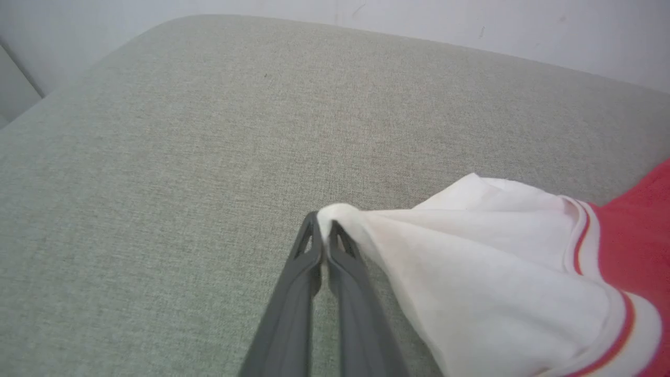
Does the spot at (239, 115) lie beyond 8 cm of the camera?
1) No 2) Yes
2)
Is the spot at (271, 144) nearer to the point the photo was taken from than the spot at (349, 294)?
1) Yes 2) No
2)
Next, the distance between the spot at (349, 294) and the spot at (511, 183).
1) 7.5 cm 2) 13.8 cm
2)
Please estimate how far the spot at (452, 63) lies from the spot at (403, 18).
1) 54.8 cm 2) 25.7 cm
2)
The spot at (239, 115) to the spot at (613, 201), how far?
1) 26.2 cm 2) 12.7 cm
1)
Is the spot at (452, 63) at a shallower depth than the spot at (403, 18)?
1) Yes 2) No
1)
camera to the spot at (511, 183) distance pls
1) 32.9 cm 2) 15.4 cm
2)
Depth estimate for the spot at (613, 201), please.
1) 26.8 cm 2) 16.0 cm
2)
